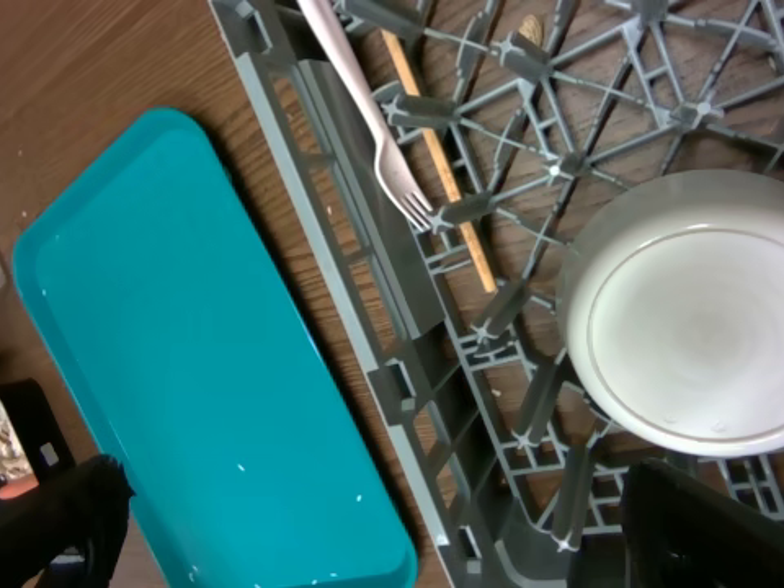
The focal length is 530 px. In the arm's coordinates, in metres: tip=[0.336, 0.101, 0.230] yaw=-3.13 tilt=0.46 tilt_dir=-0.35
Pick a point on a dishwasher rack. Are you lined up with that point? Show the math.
Dishwasher rack: at (396, 389)
Where the gripper would land: (552, 253)
Gap right in the picture ≈ -0.061 m
Gap up in the picture ≈ -0.060 m
Picture right, in the arm's axes = (cos(yaw), sin(yaw)) = (cos(-3.13), sin(-3.13)) = (-1.000, -0.012)
Picture up, in the arm's axes = (-sin(yaw), cos(yaw)) = (0.012, -1.000)
Move = gap right × picture right + gap up × picture up = -0.061 × (-1.000, -0.012) + (-0.060) × (0.012, -1.000) = (0.060, 0.061) m
Goal = tip + move = (0.336, 0.101) + (0.060, 0.061) = (0.396, 0.162) m
Distance to move = √(0.060² + 0.061²) = 0.086 m
Lined up (within 0.02 m)? 0.086 ≥ 0.02, so no
